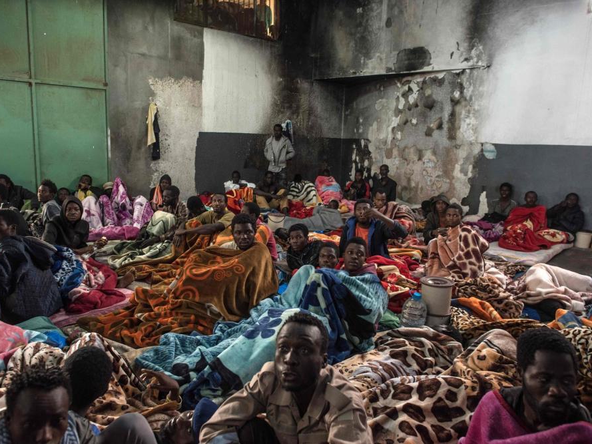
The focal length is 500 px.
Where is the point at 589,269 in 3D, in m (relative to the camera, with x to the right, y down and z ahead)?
(3.69, 0.59, 6.34)

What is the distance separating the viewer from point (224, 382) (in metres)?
2.82

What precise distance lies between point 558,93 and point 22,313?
7.88m

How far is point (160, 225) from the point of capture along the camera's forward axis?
616 cm

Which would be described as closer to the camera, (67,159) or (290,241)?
(290,241)

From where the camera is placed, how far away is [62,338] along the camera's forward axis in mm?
3269

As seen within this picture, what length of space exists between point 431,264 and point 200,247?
237cm

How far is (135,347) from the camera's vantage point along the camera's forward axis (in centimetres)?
354

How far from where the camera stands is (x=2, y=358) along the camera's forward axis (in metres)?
2.57

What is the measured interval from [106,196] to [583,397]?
275 inches

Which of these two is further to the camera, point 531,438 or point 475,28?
point 475,28

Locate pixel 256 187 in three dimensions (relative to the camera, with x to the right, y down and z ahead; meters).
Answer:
(-0.78, -0.68, 9.81)

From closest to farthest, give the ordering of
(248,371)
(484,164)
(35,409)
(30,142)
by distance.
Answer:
(35,409), (248,371), (30,142), (484,164)

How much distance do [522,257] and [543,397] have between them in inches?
211

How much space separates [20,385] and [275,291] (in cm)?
254

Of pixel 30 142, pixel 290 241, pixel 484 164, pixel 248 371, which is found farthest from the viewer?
pixel 484 164

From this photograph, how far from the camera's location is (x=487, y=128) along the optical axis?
8.75 metres

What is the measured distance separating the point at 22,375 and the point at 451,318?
284cm

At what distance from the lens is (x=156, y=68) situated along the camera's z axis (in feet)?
28.1

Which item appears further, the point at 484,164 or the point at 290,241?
the point at 484,164

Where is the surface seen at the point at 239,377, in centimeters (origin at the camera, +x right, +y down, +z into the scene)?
(-32, 88, 279)

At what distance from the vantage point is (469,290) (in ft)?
13.9

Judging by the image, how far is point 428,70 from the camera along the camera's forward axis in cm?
922
